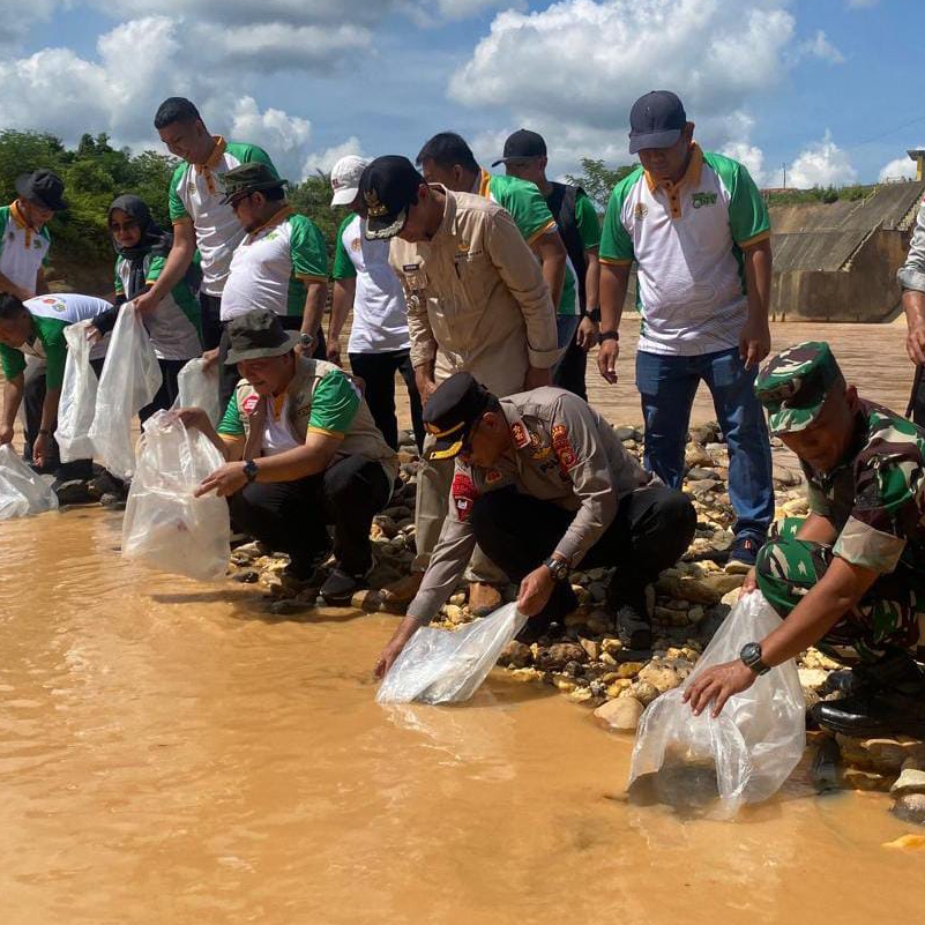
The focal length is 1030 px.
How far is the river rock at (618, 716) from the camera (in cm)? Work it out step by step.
Opposite edges: (593, 712), (642, 712)
Physical span: about 15.3 cm
Span in the image = 642 - 593 = 49 px
Distance from the camera = focal length * physical span / span in the image = 1030 * 15.3 / 49 = 321.6 cm
